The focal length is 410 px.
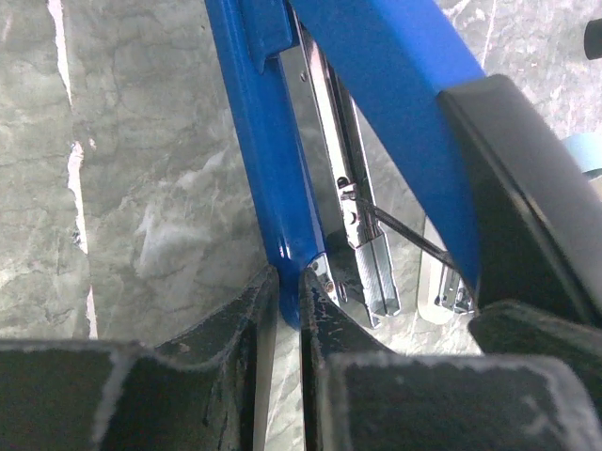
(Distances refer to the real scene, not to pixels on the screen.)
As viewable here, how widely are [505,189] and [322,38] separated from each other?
5.9cm

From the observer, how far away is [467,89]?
0.08 meters

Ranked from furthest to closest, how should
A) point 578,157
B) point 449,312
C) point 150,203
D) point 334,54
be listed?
point 449,312 > point 578,157 > point 150,203 > point 334,54

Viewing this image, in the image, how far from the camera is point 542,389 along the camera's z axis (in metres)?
0.03

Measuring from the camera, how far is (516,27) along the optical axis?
0.787ft

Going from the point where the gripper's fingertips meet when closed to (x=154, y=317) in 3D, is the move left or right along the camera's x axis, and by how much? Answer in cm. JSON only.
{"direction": "left", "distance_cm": 4.1}

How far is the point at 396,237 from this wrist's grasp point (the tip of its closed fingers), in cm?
6.9

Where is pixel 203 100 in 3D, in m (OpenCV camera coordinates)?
(-0.031, -0.040, 0.131)

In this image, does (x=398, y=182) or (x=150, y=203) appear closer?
(x=150, y=203)

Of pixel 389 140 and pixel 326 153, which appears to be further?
pixel 326 153

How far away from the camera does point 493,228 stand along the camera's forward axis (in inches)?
3.20

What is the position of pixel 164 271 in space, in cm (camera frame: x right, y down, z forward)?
(-4.4, 1.4, 12.9)

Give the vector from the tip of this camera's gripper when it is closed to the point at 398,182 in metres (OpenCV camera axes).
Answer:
(0.051, -0.039, 0.042)

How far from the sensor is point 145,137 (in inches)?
4.78

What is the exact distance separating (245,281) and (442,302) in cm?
11.0

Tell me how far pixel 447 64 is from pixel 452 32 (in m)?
0.01

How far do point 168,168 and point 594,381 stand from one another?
0.384 feet

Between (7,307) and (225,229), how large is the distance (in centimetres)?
6.5

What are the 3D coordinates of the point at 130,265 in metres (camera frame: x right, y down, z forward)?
(-0.052, 0.012, 0.123)

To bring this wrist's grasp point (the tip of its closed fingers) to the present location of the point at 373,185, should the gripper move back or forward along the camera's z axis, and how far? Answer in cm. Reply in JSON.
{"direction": "forward", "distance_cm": 3.2}

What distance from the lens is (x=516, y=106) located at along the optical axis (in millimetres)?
86

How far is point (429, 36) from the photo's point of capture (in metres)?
0.09

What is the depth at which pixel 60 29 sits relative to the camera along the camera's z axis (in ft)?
0.35

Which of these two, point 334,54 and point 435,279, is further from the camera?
point 435,279

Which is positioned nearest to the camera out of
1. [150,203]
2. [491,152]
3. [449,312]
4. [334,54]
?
[491,152]

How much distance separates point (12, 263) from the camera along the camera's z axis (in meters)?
0.10

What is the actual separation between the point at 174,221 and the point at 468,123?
9.1 cm
